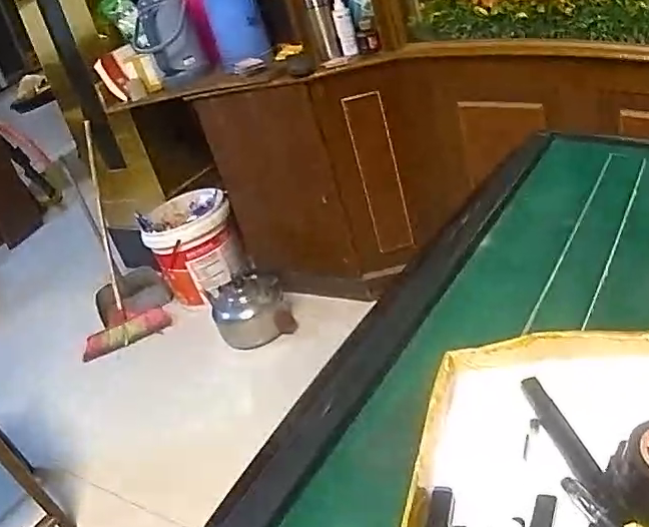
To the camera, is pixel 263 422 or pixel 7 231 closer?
pixel 263 422

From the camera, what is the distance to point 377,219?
1773 millimetres

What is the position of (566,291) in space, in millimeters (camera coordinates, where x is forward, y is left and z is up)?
(503, -207, -17)

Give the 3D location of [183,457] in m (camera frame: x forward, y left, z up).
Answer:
(1.523, 0.374, -0.494)

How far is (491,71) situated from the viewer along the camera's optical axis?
4.685 feet

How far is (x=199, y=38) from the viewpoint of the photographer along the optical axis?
70.04 inches

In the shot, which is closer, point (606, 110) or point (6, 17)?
point (606, 110)

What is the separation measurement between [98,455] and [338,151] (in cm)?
107.3

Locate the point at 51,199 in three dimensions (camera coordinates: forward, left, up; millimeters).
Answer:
(3824, 1792, 508)

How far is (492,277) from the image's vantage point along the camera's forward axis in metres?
0.54

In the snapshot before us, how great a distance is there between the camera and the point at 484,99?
1480 millimetres

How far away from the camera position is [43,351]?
2.23 m

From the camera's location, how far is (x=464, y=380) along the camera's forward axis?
0.42 meters

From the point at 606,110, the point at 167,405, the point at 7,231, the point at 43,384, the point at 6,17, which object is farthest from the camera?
the point at 6,17

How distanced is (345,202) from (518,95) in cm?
56.4

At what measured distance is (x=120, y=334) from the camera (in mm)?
2070

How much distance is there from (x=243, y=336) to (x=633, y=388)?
150.9 centimetres

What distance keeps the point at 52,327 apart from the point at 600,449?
2.41 m

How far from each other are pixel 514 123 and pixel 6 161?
10.419ft

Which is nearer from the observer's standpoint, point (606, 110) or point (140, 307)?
point (606, 110)

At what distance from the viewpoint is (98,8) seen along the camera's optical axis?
1889 mm

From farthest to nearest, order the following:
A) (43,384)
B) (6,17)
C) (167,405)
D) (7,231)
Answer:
(6,17), (7,231), (43,384), (167,405)

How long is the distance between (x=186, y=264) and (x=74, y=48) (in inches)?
36.12
